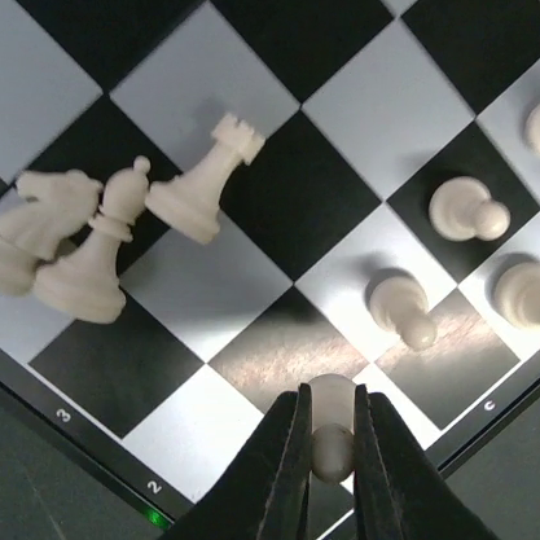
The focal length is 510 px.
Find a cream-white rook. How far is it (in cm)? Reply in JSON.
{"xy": [187, 202], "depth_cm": 11.0}
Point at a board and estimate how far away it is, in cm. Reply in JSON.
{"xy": [390, 57], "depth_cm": 12.3}
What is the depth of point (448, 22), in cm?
12.3
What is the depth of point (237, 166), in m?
0.124
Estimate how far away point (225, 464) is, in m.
0.141
